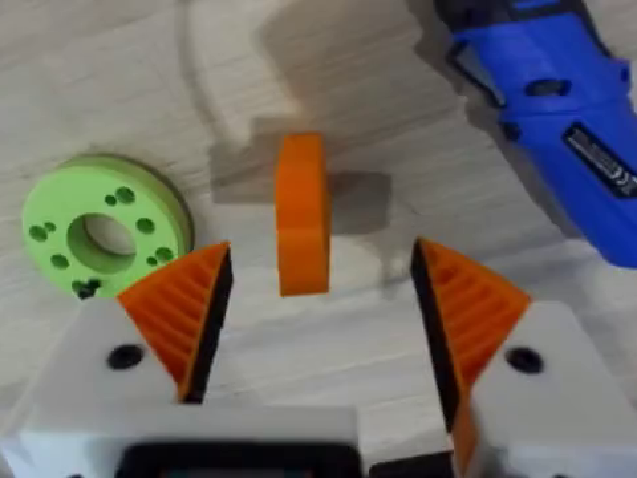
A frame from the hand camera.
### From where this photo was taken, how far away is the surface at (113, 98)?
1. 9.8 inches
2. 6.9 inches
1

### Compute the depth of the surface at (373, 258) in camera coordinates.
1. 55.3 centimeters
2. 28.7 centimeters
2

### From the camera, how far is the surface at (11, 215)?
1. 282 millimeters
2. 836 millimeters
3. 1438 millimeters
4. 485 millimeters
1

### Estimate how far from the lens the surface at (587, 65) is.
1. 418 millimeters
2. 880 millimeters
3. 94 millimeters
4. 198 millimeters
4

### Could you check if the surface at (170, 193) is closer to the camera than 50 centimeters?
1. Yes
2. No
1

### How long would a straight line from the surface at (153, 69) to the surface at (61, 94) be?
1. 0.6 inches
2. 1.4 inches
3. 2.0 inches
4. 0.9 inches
3

